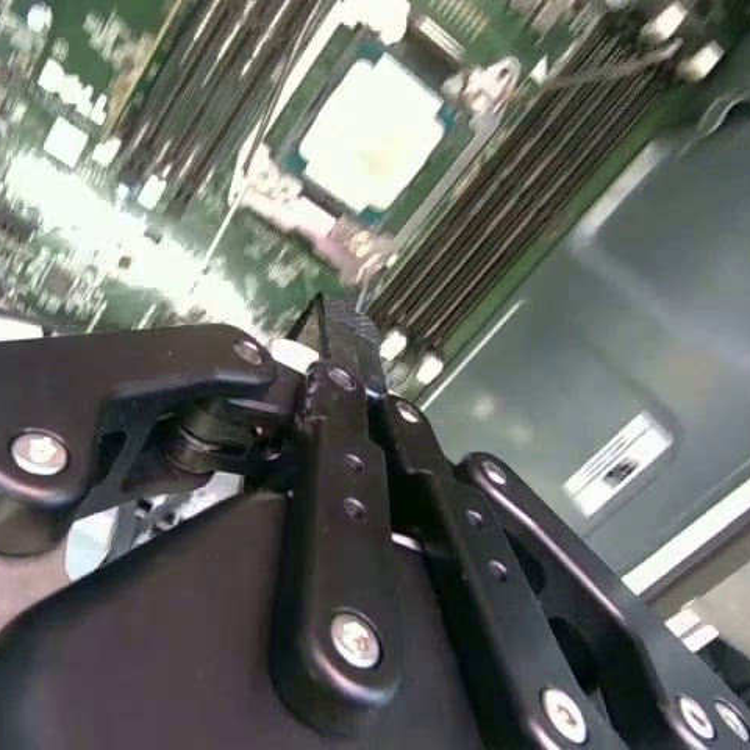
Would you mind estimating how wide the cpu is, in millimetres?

About 44 millimeters across.

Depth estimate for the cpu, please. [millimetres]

Maybe 233 millimeters.

